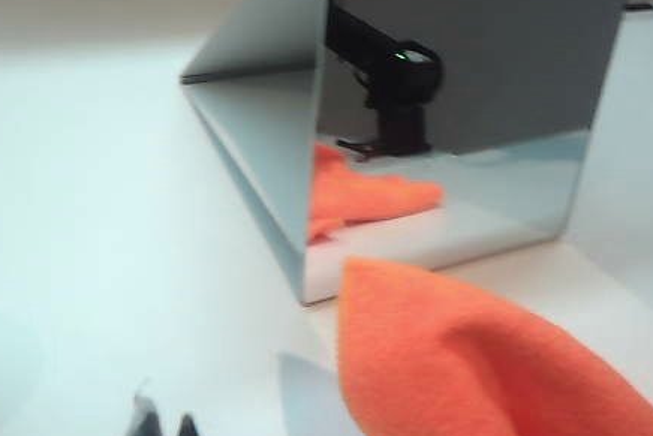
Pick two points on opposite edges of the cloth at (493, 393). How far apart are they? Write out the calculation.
Physical span ≈ 11.0 cm
Edge pixels: (342, 393), (640, 393)
Span in pixels = 640 - 342 = 298 px
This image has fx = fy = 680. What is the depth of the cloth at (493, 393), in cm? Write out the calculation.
Distance = focal length · physical span / span in pixels = 680 · 11.0 / 298 = 25.1 cm
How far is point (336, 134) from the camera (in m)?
0.35
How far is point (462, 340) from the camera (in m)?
0.24
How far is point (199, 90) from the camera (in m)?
0.51
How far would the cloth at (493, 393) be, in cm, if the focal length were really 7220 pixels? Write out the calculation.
Distance = focal length · physical span / span in pixels = 7220 · 11.0 / 298 = 266.5 cm
